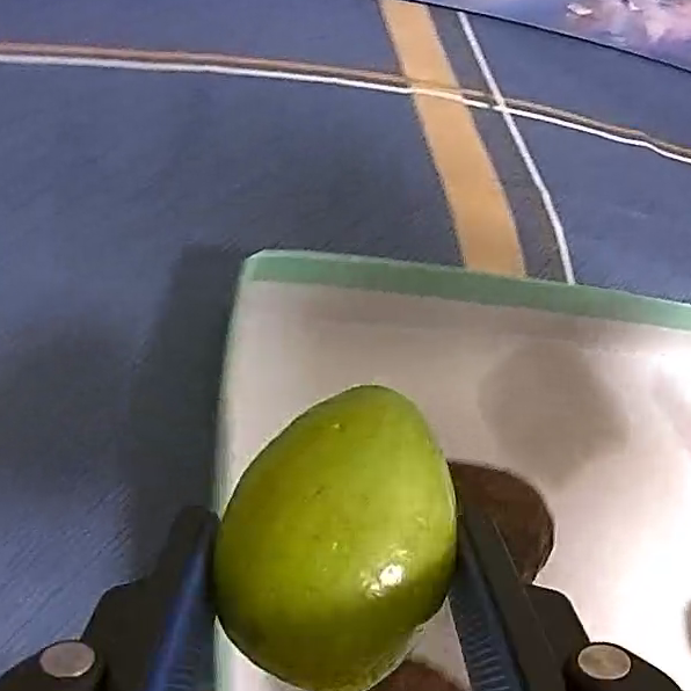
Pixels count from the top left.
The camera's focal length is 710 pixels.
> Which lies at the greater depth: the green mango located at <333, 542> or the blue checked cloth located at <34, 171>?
The blue checked cloth is the more distant one.
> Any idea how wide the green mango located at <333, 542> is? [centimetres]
roughly 3.6 cm
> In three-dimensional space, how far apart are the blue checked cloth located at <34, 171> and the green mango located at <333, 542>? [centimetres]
Somewhere around 18.2 cm.
